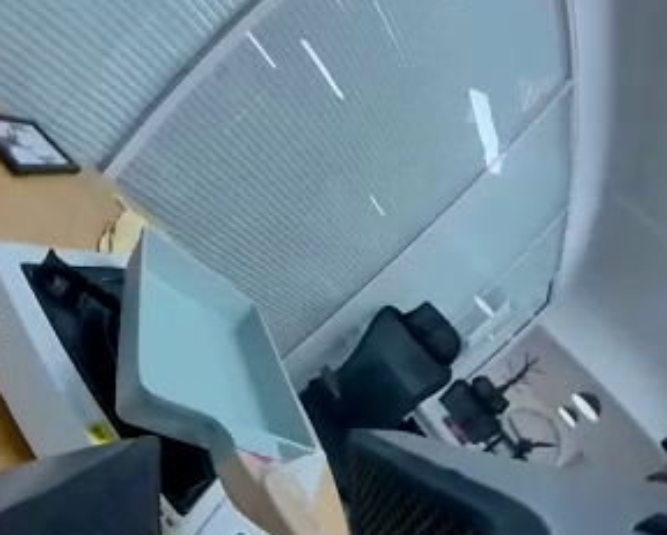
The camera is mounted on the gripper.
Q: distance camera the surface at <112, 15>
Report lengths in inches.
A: Roughly 19.0 inches from the viewpoint.
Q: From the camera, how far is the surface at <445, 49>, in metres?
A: Approximately 0.952 metres.
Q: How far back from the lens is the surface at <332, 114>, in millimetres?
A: Approximately 892 millimetres.
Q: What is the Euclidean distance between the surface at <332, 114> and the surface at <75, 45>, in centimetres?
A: Somewhere around 62.8 centimetres.
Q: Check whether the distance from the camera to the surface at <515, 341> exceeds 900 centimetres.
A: no
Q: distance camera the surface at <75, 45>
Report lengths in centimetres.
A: It's roughly 47.4 centimetres from the lens.
